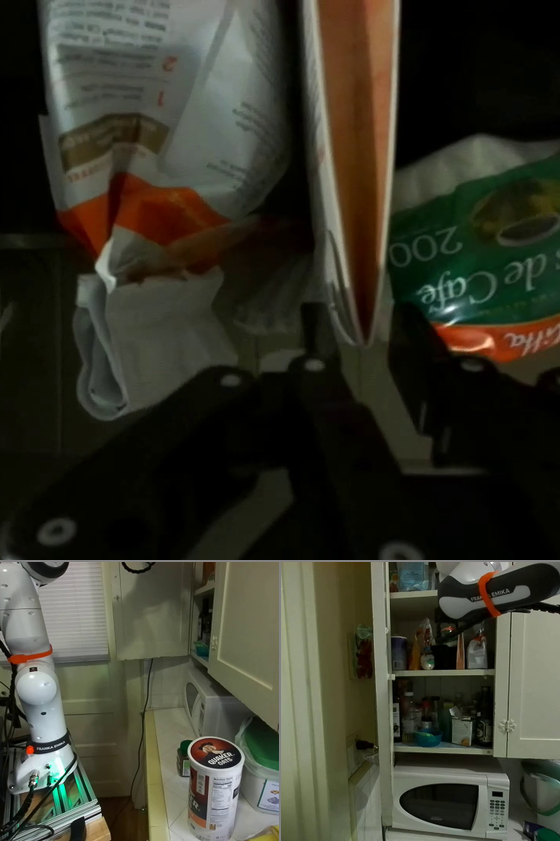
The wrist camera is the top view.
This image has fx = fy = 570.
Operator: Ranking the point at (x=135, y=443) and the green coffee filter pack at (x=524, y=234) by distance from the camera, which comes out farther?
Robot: green coffee filter pack at (x=524, y=234)
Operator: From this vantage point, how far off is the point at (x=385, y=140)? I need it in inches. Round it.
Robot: 6
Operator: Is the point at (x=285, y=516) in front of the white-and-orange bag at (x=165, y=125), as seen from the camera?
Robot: Yes.
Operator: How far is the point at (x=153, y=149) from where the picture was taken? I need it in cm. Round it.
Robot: 18
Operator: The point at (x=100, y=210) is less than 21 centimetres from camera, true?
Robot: Yes.
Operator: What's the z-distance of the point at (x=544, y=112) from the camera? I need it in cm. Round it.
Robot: 20
